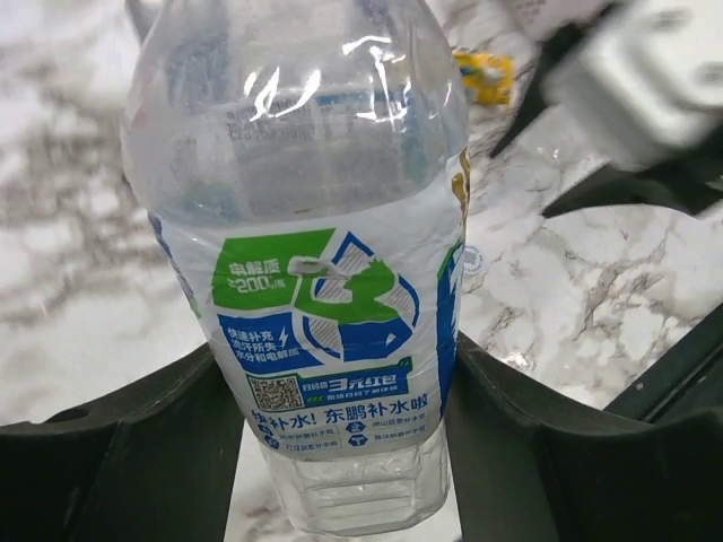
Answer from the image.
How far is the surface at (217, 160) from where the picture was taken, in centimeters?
7 cm
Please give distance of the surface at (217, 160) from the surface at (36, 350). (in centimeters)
32 cm
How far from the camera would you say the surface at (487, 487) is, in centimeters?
9 cm
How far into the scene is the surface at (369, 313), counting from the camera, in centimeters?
8 cm
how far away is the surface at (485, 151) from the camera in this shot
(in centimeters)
42 cm
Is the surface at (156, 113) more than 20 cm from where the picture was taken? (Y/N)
N
